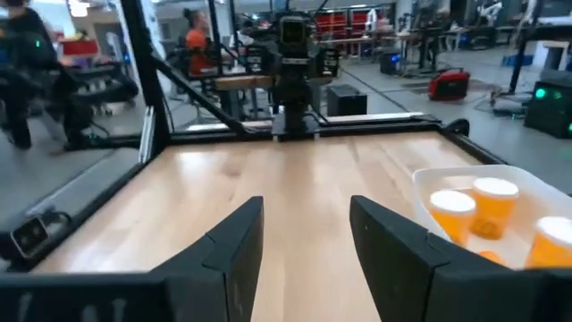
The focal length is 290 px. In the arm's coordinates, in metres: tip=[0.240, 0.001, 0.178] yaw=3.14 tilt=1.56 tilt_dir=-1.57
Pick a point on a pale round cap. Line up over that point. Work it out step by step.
Pale round cap: pixel (450, 201)
Going straight down, the gripper lands: below the picture
Error right in the picture ≈ 0.167 m
Error up in the picture ≈ 0.190 m
Picture right, in the arm's axes = (cos(yaw), sin(yaw)) = (cos(3.14), sin(3.14)) = (-1.000, 0.002)
Picture up, in the arm's axes = (-sin(yaw), cos(yaw)) = (-0.002, -1.000)
Move = error right × picture right + error up × picture up = 0.167 × (-1.000, 0.002) + 0.190 × (-0.002, -1.000) = (-0.167, -0.190) m
Goal = tip + move = (0.240, 0.001) + (-0.167, -0.190) = (0.073, -0.189) m
Distance to move = √((-0.167)² + (-0.190)²) = 0.253 m
Lined up before moving (within 0.02 m)? 0.253 ≥ 0.02, so no
